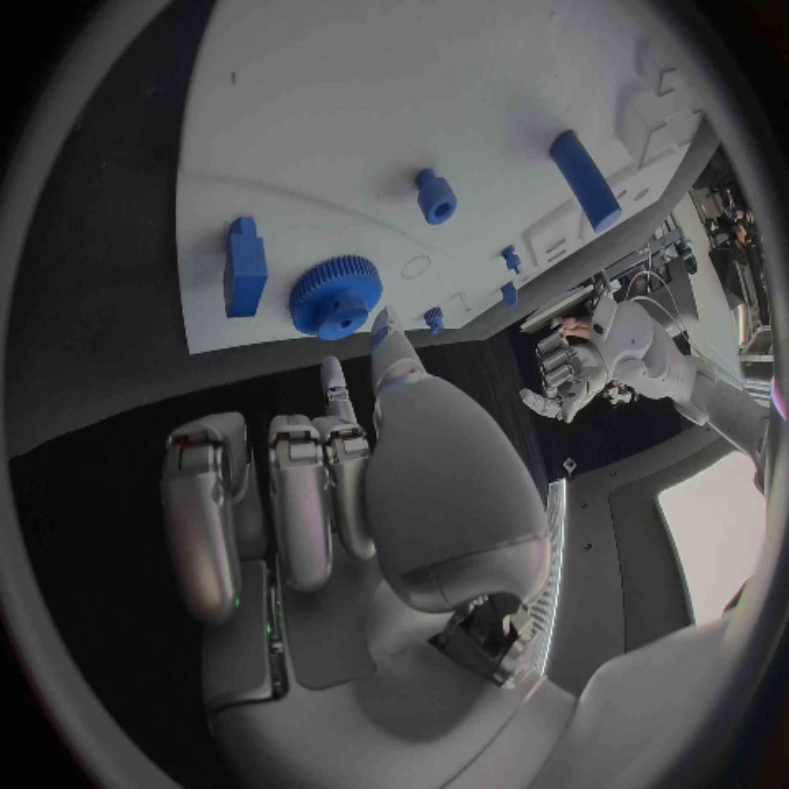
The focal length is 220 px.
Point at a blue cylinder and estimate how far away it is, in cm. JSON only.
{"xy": [436, 201], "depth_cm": 6.3}
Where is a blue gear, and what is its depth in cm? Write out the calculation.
Location: (336, 296)
Edges: (291, 313), (380, 283)
Span in the image = √((380 − 291)² + (313 − 283)²) = 94 px
Real span ≈ 5.5 cm
Depth = focal length × real span / span in the image = 220 × 5.5 / 94 = 12.9 cm
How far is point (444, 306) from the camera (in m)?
0.253
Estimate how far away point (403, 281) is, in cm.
16.3
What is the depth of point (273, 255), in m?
0.087
